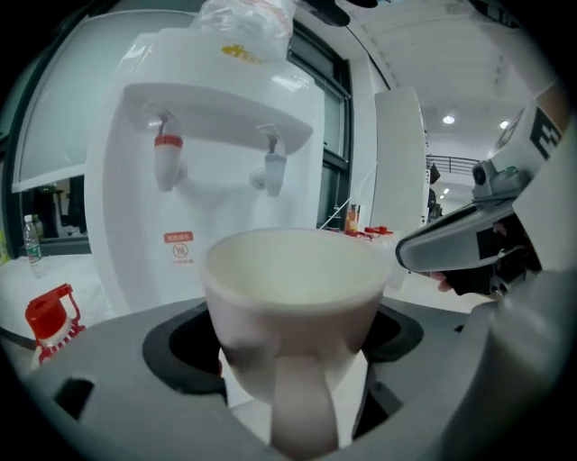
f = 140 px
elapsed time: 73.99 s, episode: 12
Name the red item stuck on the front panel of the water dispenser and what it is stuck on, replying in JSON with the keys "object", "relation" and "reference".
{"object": "red label", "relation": "on", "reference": "water dispenser"}
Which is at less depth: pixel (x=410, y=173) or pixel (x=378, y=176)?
Going with pixel (x=410, y=173).
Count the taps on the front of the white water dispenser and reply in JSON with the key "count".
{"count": 2}
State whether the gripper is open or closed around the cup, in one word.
Closed
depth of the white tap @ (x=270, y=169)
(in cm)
The depth is 17 cm.
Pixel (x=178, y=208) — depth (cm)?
That's 13 cm.
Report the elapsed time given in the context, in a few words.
73.99 s
